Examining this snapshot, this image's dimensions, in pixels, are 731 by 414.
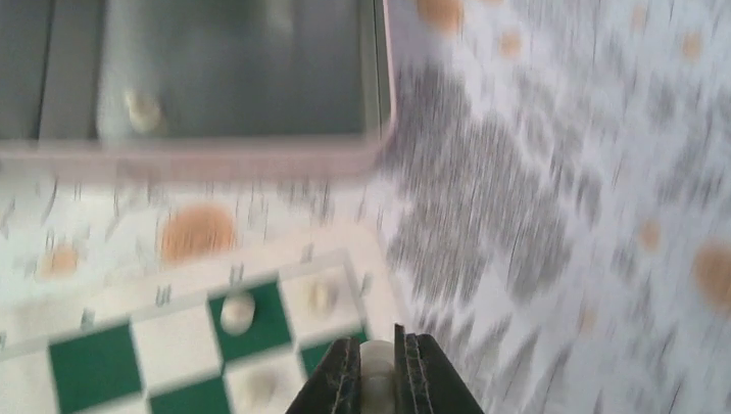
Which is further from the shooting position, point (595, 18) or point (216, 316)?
point (595, 18)

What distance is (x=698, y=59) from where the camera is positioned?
11.38 inches

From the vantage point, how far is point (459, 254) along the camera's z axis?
0.244 m

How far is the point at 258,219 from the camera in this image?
0.237 m

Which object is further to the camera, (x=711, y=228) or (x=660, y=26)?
(x=660, y=26)

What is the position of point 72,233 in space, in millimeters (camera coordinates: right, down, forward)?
(-150, 14, 226)

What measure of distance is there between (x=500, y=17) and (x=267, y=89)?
156mm

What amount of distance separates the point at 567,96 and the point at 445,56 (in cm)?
8.1

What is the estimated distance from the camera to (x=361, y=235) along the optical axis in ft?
0.787

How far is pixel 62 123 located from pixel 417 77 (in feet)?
0.645

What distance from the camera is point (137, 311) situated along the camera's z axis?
0.220 metres

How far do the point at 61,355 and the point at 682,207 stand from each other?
354mm

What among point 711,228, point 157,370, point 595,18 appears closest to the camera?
point 157,370

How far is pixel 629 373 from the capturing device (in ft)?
0.785

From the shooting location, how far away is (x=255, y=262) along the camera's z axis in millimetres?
231

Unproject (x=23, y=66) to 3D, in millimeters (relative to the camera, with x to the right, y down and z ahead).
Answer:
(-169, -69, 219)

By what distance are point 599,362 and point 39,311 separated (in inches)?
11.51

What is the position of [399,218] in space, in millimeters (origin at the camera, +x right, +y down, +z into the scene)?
(19, 6, 245)

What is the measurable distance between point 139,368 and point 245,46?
0.180 metres

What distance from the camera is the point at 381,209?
0.245 metres

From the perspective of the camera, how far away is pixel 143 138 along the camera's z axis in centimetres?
23.7

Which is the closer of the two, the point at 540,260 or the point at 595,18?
the point at 540,260

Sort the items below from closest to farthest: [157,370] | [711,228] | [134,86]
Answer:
[157,370]
[134,86]
[711,228]
